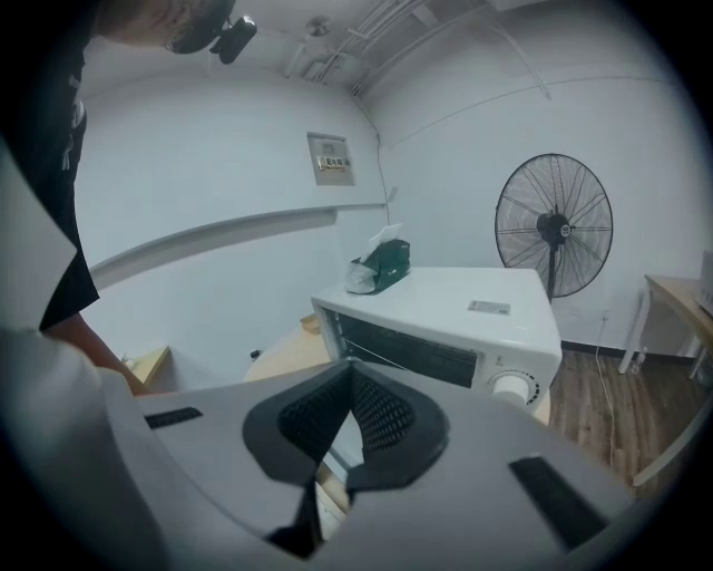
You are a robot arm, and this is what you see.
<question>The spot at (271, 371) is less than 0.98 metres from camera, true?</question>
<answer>Yes</answer>
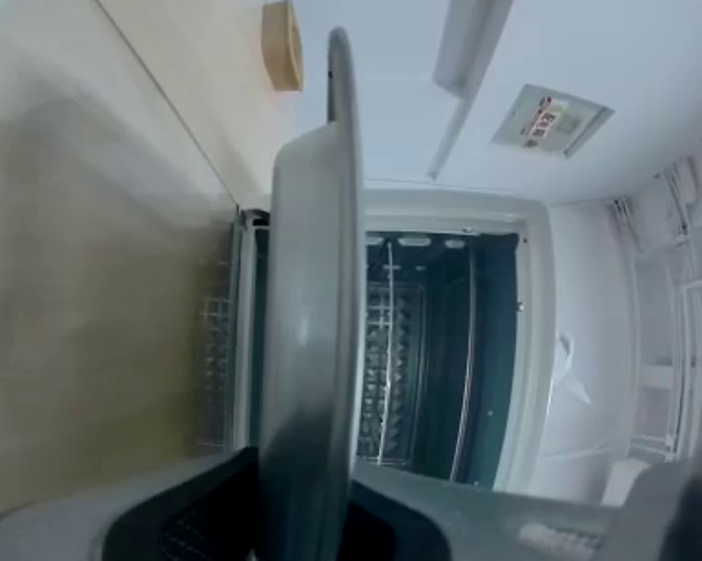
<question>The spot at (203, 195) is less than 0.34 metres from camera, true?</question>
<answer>Yes</answer>
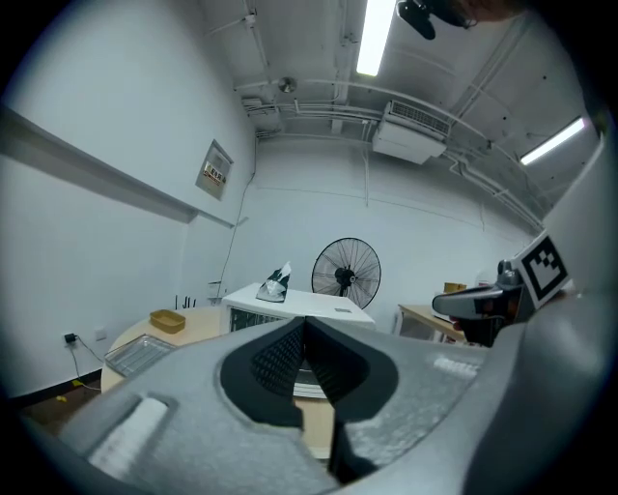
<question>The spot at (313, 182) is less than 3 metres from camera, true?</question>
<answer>Yes</answer>
